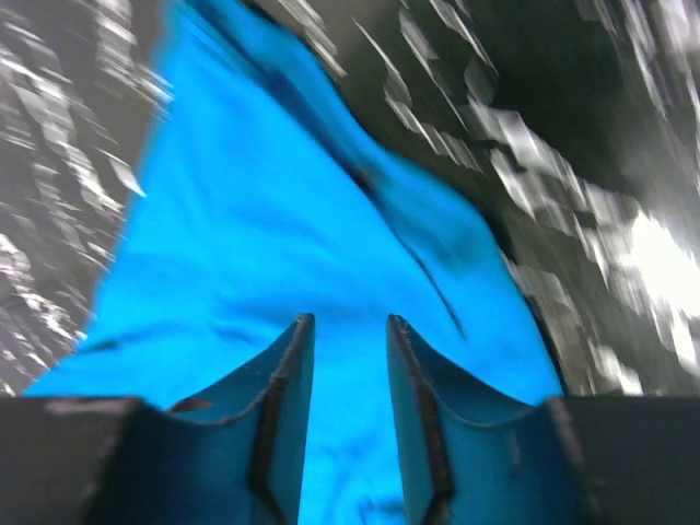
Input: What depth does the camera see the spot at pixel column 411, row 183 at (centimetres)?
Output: 22.5 centimetres.
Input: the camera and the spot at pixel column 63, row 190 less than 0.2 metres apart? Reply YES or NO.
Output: NO.
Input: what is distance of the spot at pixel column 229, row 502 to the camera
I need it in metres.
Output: 0.060 metres.
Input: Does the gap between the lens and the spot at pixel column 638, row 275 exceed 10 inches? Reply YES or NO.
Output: NO.
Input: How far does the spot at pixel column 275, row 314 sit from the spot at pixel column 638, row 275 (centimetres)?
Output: 21.5 centimetres.
